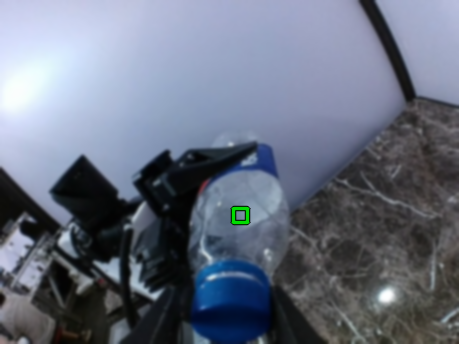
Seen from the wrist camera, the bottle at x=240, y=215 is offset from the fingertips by 8 mm right.
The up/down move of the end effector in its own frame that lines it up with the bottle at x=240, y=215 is 14 mm up.
